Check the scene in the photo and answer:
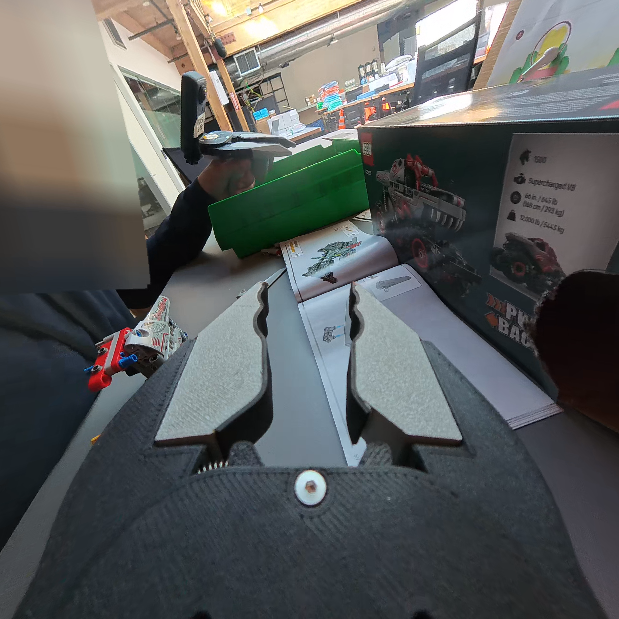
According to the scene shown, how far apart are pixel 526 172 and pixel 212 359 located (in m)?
0.157

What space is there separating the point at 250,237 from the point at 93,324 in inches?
9.94

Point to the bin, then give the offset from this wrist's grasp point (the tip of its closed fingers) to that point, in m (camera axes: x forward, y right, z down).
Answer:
[288,201], offset (0.279, -0.035, -0.166)

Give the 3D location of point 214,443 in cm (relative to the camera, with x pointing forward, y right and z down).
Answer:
(6.2, -2.3, 3.2)

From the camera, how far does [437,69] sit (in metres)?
1.336

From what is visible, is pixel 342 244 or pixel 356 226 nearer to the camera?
pixel 342 244

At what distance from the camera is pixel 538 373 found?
0.511 ft

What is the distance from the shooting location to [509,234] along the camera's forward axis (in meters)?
0.139

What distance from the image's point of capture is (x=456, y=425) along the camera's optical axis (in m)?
0.065

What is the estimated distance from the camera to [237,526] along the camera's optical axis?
45 millimetres

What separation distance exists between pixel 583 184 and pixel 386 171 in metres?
0.173

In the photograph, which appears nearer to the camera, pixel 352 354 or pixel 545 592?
pixel 545 592

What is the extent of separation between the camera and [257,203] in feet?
1.376

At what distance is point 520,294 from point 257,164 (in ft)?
1.452

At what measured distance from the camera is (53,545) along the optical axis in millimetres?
45

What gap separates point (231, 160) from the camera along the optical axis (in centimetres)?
44.4

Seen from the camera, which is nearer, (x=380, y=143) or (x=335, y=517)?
(x=335, y=517)

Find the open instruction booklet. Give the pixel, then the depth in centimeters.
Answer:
(335, 261), 31.7 centimeters

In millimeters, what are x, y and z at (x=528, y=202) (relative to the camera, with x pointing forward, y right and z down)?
(123, 104, -50)
